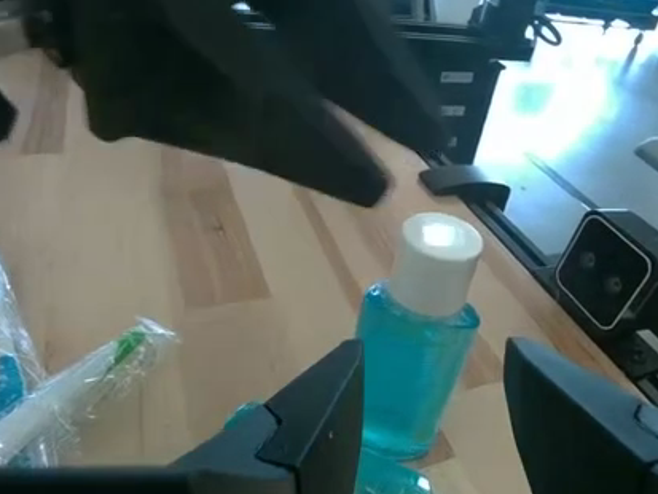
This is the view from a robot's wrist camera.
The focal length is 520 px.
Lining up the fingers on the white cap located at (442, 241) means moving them 0.002 meters to the right and 0.015 meters up.
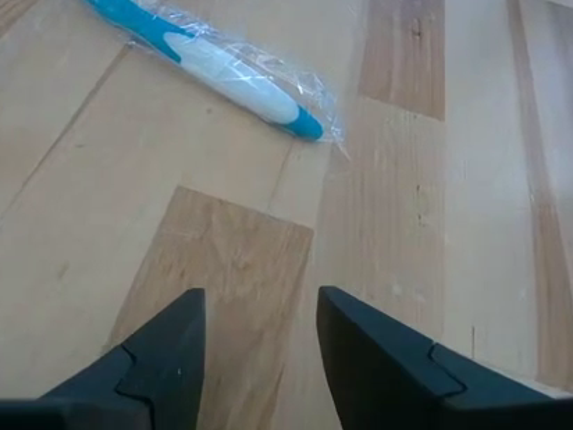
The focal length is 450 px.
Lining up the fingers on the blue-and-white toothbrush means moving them 0.017 meters to the left and 0.054 meters up.
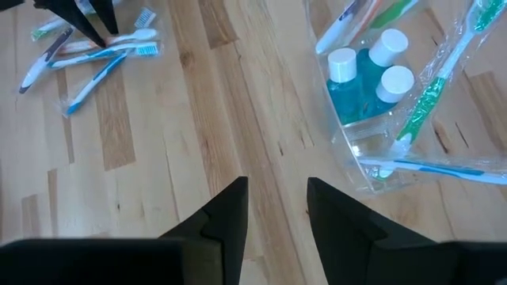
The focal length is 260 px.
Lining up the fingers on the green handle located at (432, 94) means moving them 0.118 meters to the right and 0.024 meters up.
